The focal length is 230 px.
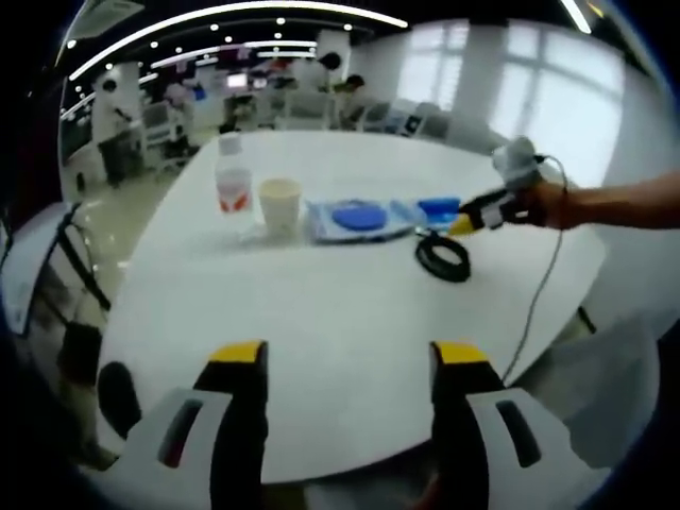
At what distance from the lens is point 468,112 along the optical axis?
235.5 cm

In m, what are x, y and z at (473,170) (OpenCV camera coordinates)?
(0.623, -0.397, 0.933)

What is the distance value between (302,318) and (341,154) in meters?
0.642

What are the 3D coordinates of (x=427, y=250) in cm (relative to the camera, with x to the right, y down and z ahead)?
(14.2, -0.2, 37.7)

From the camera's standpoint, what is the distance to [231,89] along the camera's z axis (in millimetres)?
2157

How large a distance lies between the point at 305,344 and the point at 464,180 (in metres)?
0.843

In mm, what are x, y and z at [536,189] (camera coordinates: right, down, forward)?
(280, -91, 236)

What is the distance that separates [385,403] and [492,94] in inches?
128.47

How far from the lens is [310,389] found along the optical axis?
0.659ft

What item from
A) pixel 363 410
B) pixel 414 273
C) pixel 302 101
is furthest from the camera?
pixel 302 101

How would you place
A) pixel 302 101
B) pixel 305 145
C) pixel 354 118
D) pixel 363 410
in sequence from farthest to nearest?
1. pixel 354 118
2. pixel 302 101
3. pixel 305 145
4. pixel 363 410

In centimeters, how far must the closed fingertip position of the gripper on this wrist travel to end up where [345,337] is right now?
14.0

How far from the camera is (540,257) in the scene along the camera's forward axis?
451 millimetres

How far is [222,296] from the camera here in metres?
0.266

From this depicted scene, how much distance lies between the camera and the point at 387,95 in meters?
3.912

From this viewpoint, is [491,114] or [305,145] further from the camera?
[491,114]

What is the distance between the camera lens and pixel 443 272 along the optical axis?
1.130 ft

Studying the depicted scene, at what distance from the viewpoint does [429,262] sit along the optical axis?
357 millimetres

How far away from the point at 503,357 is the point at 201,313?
0.421m

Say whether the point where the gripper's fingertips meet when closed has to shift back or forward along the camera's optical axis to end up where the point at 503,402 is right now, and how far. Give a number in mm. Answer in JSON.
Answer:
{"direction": "back", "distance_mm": 73}

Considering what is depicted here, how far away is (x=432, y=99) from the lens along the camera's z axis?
2891 millimetres

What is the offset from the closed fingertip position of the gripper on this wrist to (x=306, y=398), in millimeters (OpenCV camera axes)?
(-38, 100, 68)

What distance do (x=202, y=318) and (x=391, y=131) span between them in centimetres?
294.3

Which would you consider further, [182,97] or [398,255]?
[182,97]

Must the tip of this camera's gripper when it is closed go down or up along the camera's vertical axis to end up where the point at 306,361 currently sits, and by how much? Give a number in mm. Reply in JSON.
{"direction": "down", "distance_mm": 71}

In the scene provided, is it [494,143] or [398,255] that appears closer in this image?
[398,255]

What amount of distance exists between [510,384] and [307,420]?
0.267 metres
